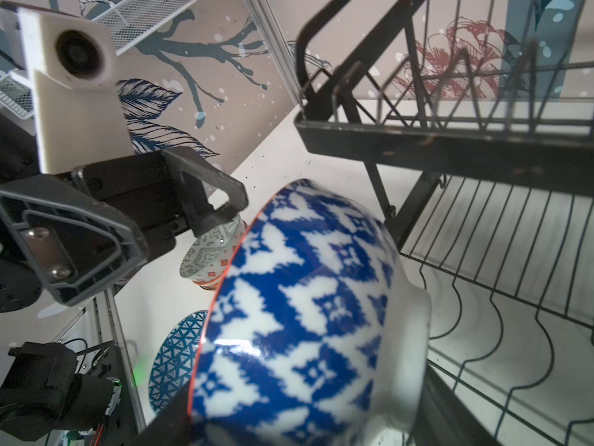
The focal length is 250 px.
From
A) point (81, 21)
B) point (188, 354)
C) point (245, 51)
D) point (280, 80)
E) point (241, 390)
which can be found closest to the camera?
point (241, 390)

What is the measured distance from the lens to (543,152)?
0.219ft

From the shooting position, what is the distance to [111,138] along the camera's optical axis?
174 mm

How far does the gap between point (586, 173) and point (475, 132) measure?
0.098ft

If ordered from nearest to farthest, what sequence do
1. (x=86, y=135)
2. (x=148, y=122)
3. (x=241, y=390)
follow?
1. (x=241, y=390)
2. (x=86, y=135)
3. (x=148, y=122)

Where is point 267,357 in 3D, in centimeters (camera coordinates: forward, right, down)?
(6.3, -0.7, 3.1)

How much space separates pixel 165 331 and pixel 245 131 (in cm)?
53.6

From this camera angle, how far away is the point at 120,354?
492 millimetres

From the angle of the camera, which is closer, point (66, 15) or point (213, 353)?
point (213, 353)

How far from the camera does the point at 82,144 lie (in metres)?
0.163

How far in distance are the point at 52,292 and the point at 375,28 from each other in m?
0.244

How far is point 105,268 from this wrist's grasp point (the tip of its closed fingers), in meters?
0.113

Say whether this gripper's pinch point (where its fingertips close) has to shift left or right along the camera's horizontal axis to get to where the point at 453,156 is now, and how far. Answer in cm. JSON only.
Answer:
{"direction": "right", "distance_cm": 4.9}

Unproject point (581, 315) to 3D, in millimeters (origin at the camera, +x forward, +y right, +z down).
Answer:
(197, 244, 74)

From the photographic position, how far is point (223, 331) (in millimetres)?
67

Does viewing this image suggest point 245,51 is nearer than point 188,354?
No

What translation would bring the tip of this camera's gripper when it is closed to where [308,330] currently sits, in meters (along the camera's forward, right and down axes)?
(-0.031, -0.005, -0.024)

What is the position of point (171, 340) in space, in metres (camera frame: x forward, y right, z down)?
(0.376, -0.178, 0.157)

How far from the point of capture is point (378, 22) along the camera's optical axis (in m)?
0.168

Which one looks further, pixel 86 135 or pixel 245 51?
pixel 245 51

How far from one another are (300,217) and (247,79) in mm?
755

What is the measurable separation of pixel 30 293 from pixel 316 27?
0.288 m

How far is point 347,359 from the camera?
0.064 meters

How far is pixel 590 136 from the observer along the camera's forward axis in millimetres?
60

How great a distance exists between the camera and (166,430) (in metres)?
0.070

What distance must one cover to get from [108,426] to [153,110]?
0.575 meters

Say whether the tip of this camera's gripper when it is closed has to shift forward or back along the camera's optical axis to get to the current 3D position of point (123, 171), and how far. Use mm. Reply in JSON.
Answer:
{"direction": "forward", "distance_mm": 78}
